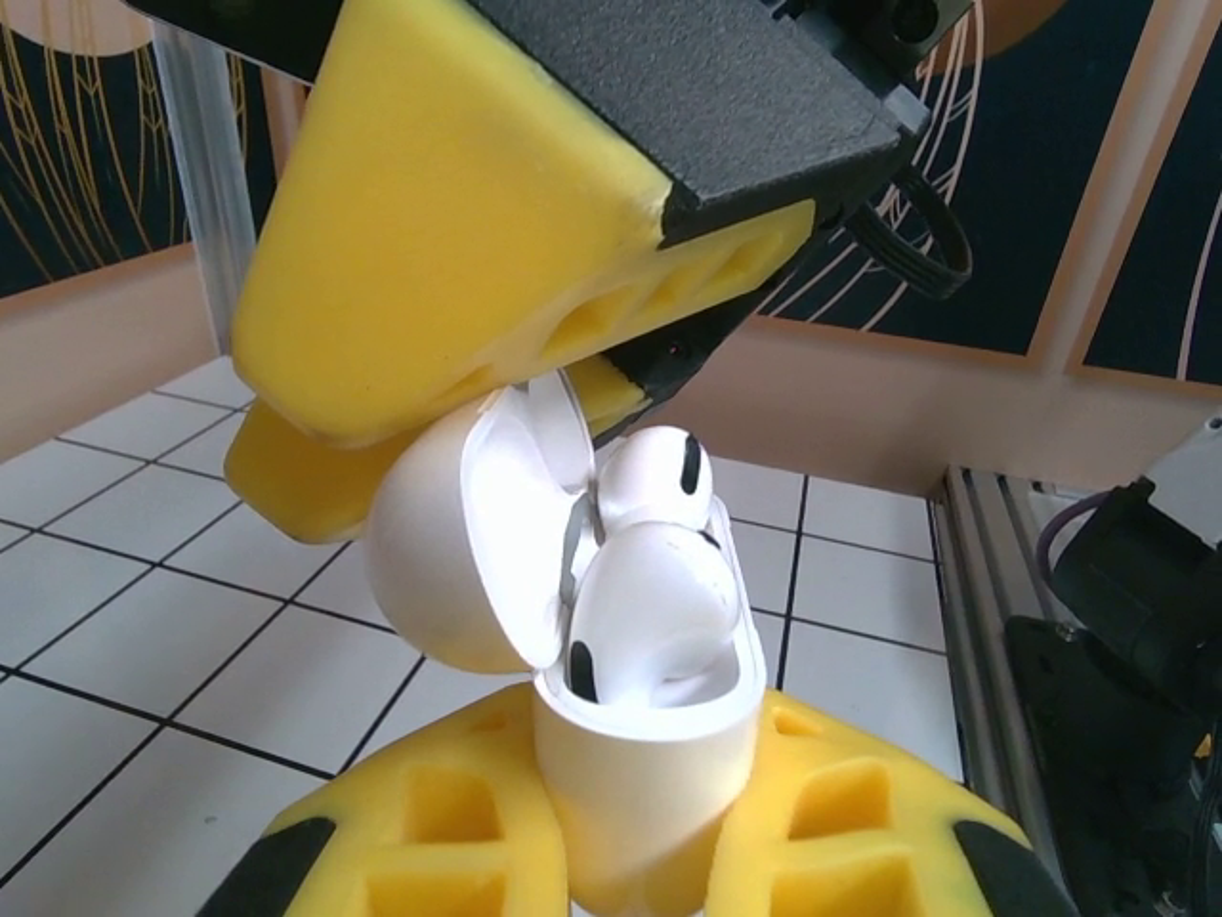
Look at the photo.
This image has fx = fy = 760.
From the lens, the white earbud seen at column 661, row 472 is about 91 mm away.
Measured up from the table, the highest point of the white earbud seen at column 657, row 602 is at 285 mm.
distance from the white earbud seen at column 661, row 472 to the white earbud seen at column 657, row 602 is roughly 28 mm
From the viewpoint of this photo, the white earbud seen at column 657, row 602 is 65 mm away.
